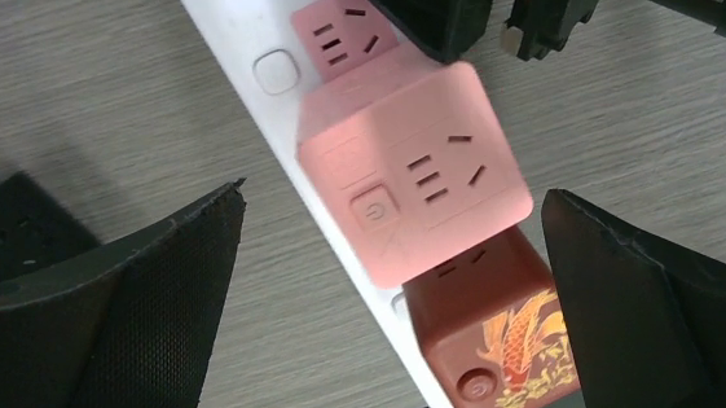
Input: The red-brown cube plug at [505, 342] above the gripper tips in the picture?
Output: No
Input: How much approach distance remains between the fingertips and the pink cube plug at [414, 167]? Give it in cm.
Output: 1.1 cm
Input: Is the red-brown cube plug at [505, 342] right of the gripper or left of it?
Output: Right
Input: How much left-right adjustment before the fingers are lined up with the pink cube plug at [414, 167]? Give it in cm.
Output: Right 0.5 cm
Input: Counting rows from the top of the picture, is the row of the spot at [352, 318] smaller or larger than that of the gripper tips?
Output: Larger
